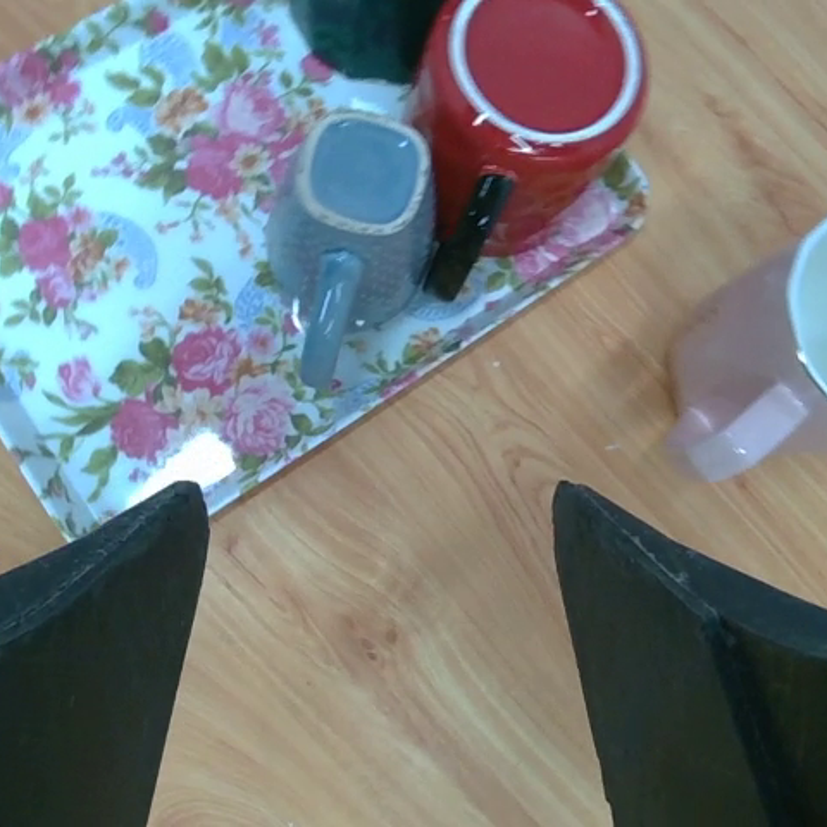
Question: From the camera's view, to catch the grey-blue mug at (347, 233) before it topples sideways into the red mug at (529, 78), put the support on its right or left side?
Answer: right

Question: Starting at the grey-blue mug at (347, 233) and applying the offset to the red mug at (529, 78) twice, on which side of the red mug at (529, 78) do you land, right or left?
Answer: right

Question: Hooking the floral tray at (64, 190) and towing it rightward across the picture would take it which way, toward the centre or away from the centre?
Answer: toward the centre

Question: With sorted(objs, key=lambda o: o.x), would the floral tray at (64, 190) appear before or after a detection at the image's centre column?
Answer: before

